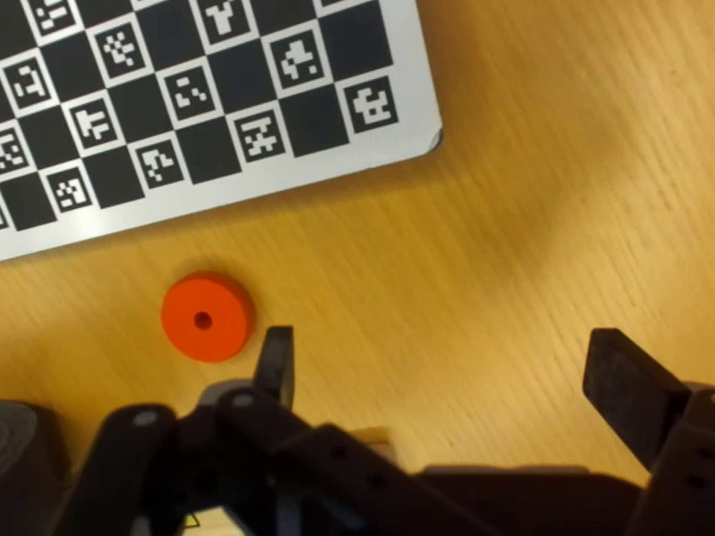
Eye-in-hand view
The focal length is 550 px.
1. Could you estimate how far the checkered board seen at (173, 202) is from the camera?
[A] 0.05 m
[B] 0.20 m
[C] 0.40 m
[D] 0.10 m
B
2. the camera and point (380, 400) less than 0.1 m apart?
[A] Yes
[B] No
B
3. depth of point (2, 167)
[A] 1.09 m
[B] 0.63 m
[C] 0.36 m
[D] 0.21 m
D
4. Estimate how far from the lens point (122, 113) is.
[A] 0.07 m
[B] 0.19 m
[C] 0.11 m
B
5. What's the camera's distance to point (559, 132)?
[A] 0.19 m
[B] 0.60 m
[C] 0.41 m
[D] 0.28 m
A
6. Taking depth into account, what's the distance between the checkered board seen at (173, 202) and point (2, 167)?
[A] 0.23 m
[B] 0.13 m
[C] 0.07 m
C
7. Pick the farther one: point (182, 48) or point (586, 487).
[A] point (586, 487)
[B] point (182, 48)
B
